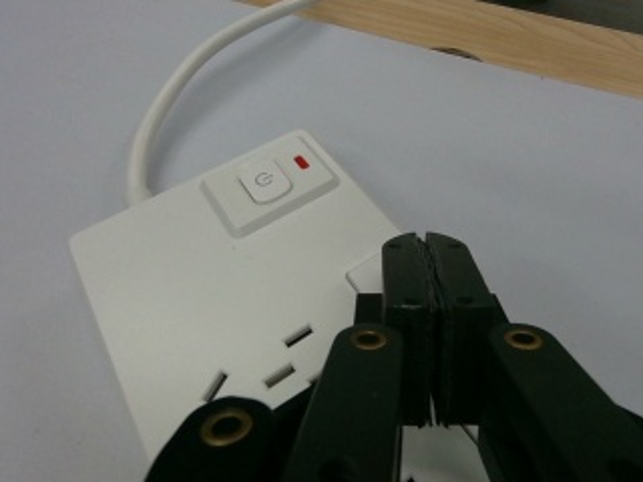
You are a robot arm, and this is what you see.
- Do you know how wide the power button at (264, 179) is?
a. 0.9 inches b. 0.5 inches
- b
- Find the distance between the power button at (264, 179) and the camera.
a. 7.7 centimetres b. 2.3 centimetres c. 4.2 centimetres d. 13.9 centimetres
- d
